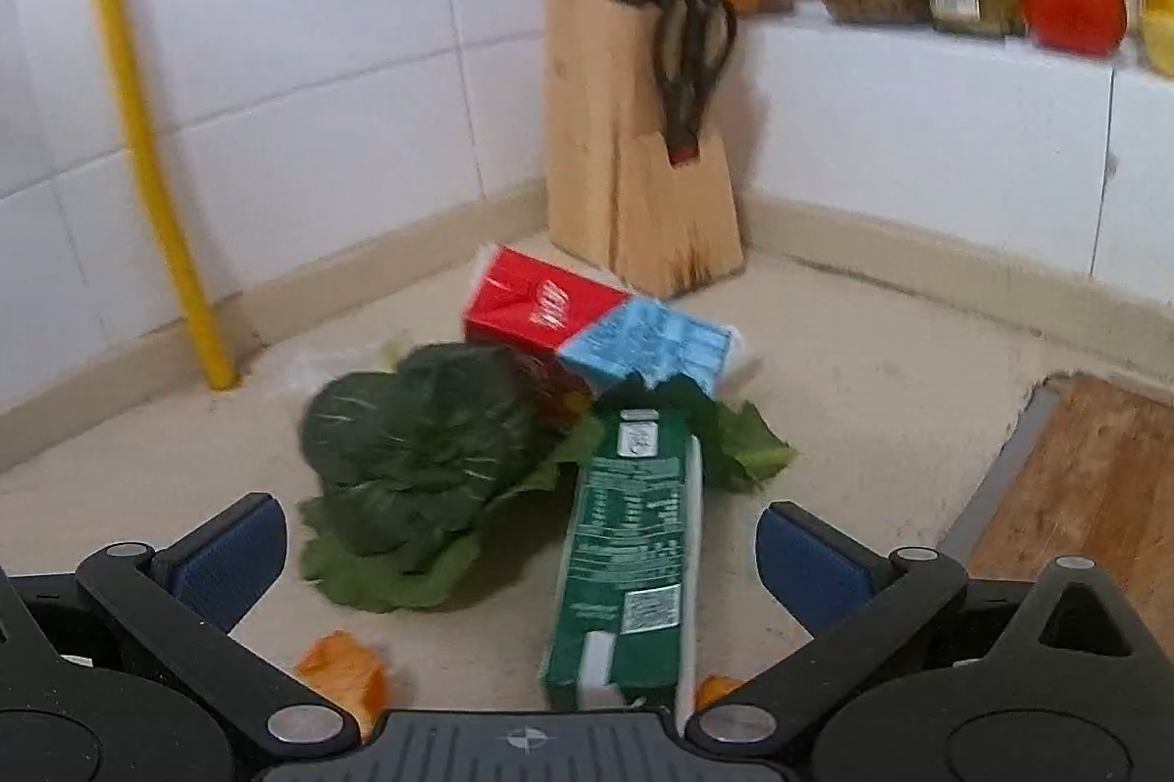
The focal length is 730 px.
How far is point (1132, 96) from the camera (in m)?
0.284
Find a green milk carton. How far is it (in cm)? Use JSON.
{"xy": [628, 557], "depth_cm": 22.2}
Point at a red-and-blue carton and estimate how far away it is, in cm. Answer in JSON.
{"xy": [585, 314], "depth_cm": 29.8}
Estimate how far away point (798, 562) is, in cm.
10.9
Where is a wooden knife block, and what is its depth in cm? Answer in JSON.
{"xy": [637, 137], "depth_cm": 45.2}
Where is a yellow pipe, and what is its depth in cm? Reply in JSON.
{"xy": [121, 50], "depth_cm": 38.9}
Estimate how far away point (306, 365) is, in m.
0.483
